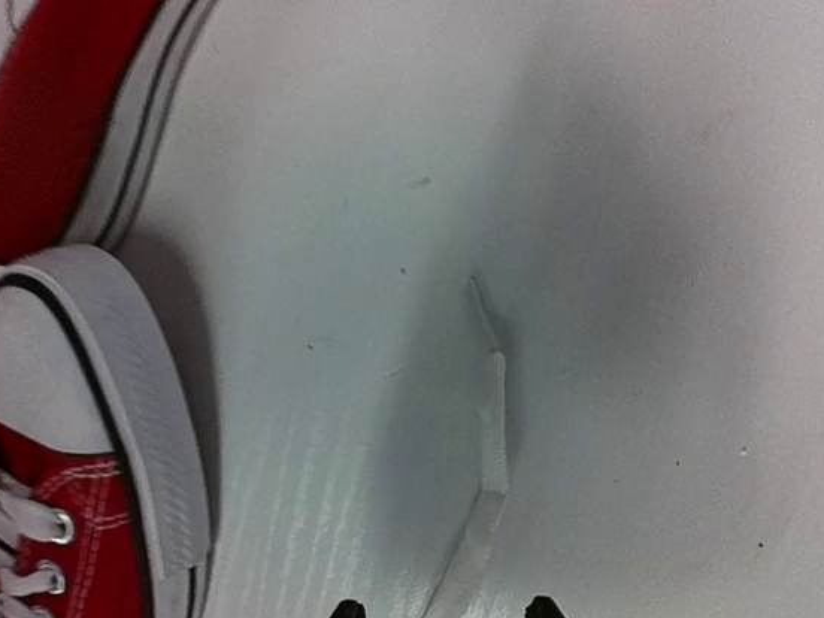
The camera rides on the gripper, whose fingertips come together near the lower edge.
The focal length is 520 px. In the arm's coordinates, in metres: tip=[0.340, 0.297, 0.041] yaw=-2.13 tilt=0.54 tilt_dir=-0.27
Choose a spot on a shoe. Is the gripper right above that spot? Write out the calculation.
Shoe: pixel (94, 521)
Where the gripper would land: (478, 563)
Gap right in the image ≈ -0.092 m
Gap up in the image ≈ 0.012 m
Image right, in the arm's axes = (cos(yaw), sin(yaw)) = (cos(-2.13), sin(-2.13)) = (-0.531, -0.848)
Image up, in the arm's axes = (-sin(yaw), cos(yaw)) = (0.848, -0.531)
Move = gap right * image right + gap up * image up = -0.092 * (-0.531, -0.848) + 0.012 * (0.848, -0.531) = (0.059, 0.072) m
New position = tip + move = (0.340, 0.297) + (0.059, 0.072) = (0.399, 0.369) m
Length of the move = sqrt(0.059^2 + 0.072^2) = 0.093 m
Lined up (within 0.02 m)? 0.093 >= 0.02, so no
